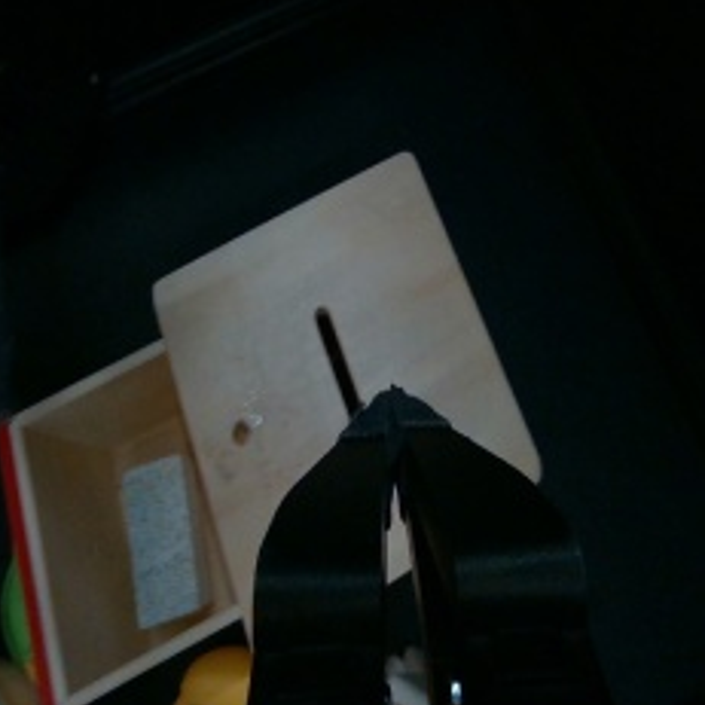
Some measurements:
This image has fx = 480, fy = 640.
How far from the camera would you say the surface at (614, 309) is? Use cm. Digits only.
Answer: 36.9
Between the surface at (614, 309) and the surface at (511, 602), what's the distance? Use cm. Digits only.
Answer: 35.5
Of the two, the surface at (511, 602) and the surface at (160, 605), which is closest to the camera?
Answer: surface at (511, 602)
